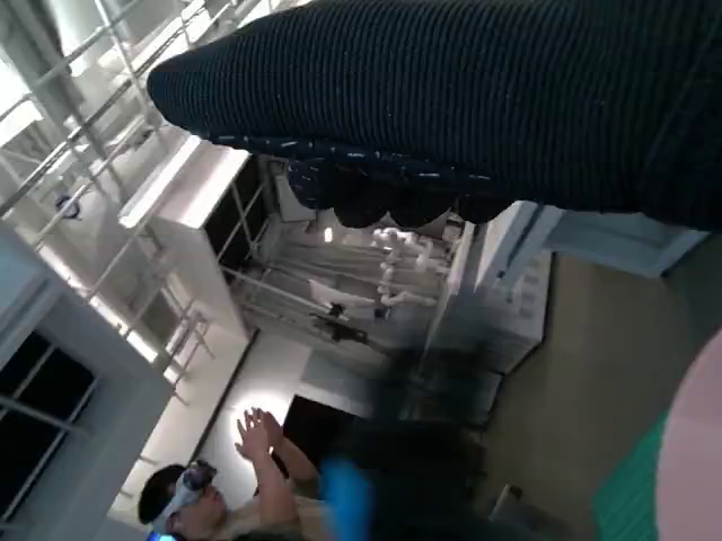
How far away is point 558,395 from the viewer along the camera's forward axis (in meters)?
2.564

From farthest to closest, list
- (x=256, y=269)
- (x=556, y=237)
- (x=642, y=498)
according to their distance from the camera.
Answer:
(x=256, y=269) → (x=556, y=237) → (x=642, y=498)

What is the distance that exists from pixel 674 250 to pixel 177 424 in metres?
3.900

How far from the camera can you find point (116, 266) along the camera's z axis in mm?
3195

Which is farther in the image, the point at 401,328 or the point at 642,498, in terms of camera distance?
the point at 401,328

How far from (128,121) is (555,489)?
332.0 cm

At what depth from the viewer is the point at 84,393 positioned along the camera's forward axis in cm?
321.8

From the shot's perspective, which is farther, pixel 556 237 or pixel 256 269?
pixel 256 269

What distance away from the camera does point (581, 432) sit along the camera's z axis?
84.98 inches

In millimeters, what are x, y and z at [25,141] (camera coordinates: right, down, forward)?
(-1877, -716, 2537)

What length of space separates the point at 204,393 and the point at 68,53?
2.883 metres

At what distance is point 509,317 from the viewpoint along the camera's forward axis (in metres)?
3.211

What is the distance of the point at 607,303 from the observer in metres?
2.320

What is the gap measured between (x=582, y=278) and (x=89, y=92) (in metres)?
3.192

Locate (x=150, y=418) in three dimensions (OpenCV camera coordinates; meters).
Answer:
(-1.607, 1.153, 3.470)

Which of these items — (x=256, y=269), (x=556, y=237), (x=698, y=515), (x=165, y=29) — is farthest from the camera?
(x=256, y=269)

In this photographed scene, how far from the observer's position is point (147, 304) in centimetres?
361.5

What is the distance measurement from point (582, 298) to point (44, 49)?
123.04 inches

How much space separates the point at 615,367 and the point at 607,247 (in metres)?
0.553

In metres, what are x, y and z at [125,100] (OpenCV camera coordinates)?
(-1.506, -1.082, 2.905)

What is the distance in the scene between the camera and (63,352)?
115.99 inches

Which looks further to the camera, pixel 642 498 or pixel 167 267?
pixel 167 267

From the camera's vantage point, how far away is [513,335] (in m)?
3.186
